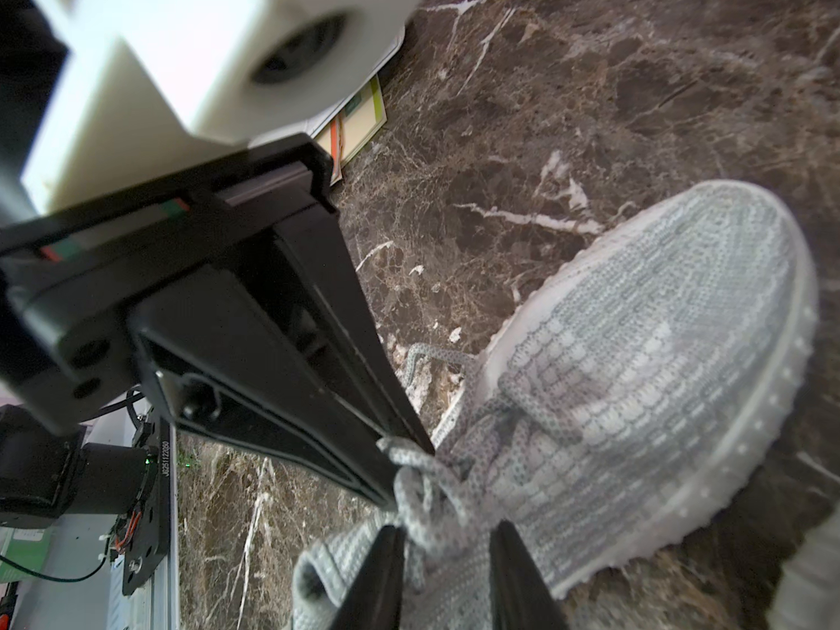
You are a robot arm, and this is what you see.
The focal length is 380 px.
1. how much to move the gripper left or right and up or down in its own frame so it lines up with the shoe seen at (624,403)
Shift 0.053 m to the right and 0.021 m up.
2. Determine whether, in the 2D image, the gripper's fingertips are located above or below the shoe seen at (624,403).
The gripper's fingertips appear below the shoe seen at (624,403) in the 2D image.
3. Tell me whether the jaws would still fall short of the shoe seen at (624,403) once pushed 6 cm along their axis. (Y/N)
N
